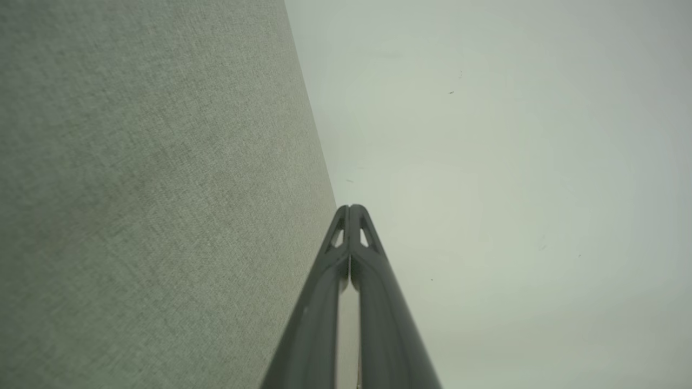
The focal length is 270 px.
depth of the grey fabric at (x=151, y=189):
15.3 cm
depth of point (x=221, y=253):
20.7 cm
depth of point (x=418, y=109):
52.0 cm
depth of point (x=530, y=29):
42.5 cm
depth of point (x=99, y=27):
12.7 cm
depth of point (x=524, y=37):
43.2 cm
